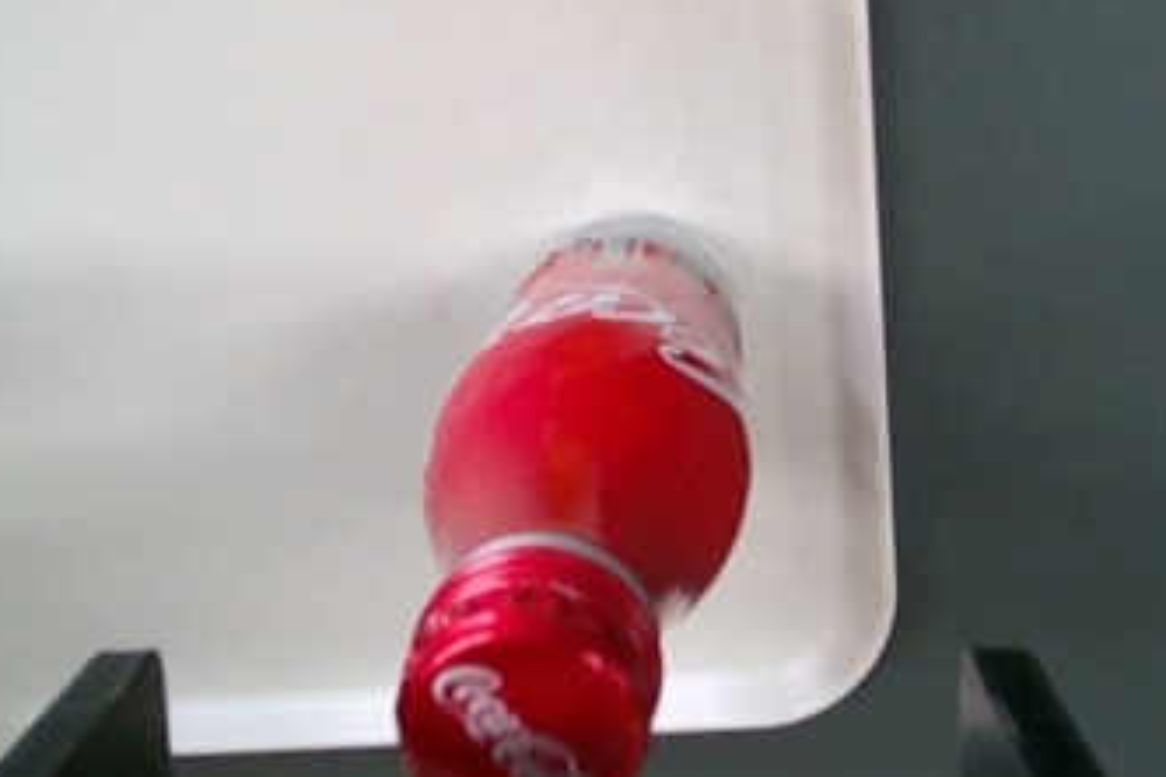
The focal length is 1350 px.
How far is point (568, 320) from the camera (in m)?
0.218
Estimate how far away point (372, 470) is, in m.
0.327
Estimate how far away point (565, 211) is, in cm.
31.6
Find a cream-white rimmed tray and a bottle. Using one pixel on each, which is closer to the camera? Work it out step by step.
Cream-white rimmed tray: at (64, 120), depth ≈ 31.6 cm
Bottle: at (593, 453), depth ≈ 18.9 cm
Compare the depths: 18.9 < 31.6
Closer: bottle
